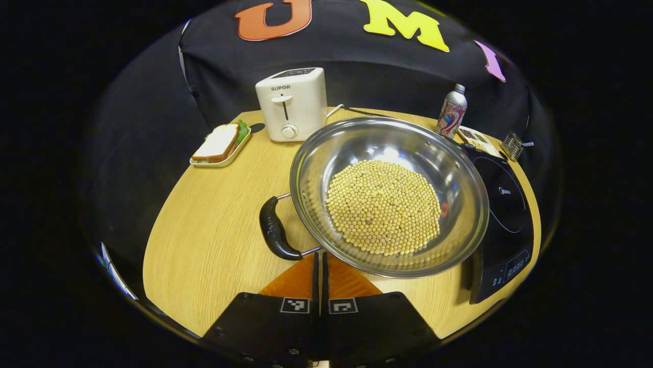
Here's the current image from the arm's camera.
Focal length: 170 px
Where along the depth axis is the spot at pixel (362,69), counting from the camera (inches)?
Somewhere near 15.8 inches.
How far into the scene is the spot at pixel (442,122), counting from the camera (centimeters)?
The spot at pixel (442,122) sits about 31.3 centimeters away.
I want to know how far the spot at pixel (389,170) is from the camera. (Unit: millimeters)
Its depth is about 255 millimeters.
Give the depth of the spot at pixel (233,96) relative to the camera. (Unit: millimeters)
463 millimeters.
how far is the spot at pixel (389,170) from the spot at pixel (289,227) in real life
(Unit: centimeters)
I'd say 18.6 centimeters.
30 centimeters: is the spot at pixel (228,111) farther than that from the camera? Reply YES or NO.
YES
